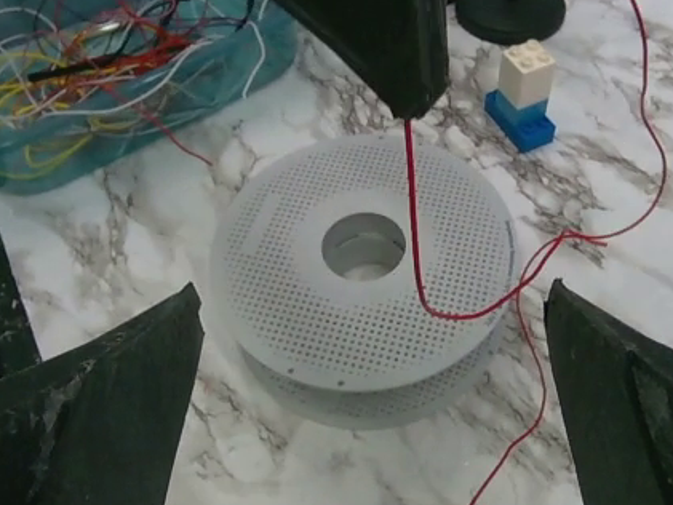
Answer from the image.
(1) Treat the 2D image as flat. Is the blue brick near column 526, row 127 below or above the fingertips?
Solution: above
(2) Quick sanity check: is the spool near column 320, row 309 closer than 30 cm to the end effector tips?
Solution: yes
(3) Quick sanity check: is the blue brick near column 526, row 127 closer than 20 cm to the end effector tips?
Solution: no
